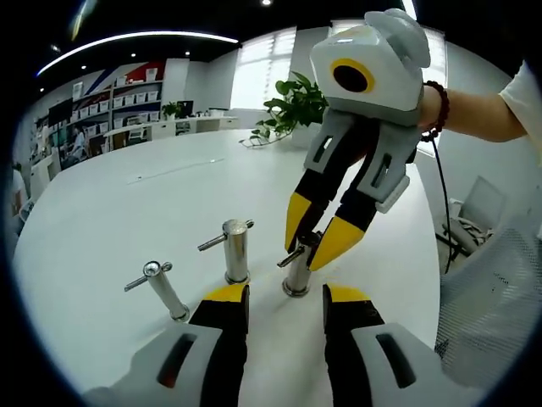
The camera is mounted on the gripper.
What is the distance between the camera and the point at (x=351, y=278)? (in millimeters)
179 millimeters.
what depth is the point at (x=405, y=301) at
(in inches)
5.8 inches.
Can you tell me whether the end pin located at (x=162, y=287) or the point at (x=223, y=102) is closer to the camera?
The end pin located at (x=162, y=287).
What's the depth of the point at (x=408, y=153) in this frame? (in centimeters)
9.5 centimeters.
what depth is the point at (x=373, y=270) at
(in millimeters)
192 millimeters.
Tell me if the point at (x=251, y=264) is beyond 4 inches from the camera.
Yes.
